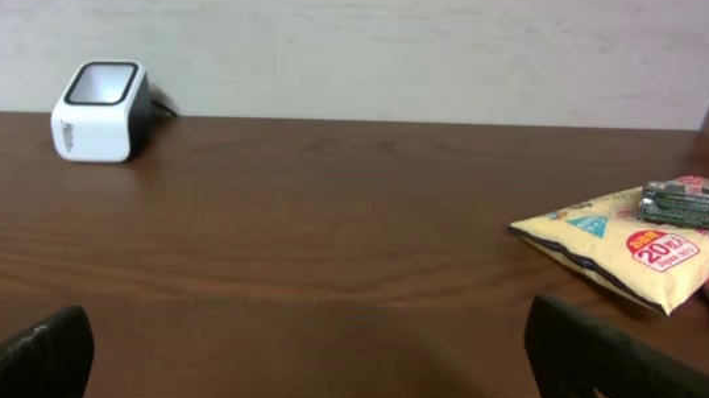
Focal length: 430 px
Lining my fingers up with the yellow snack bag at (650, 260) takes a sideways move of 242mm right.
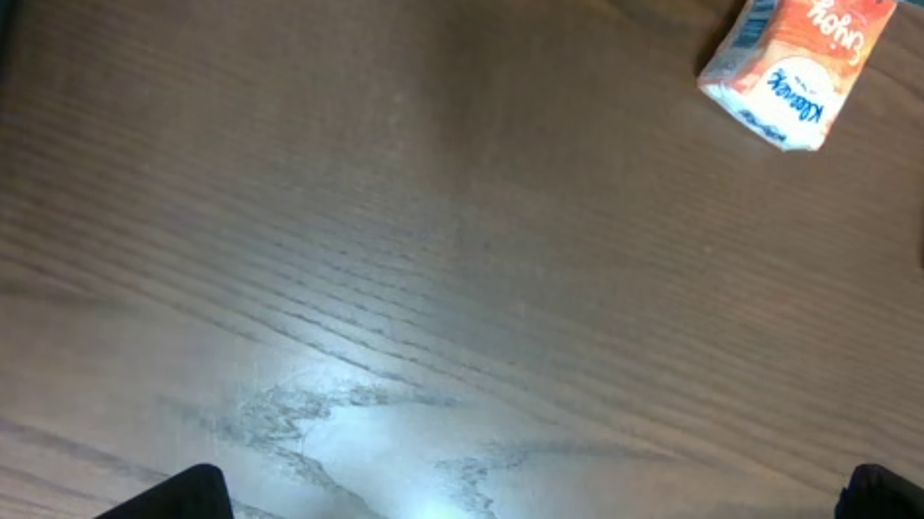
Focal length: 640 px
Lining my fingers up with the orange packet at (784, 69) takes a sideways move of 98mm right.
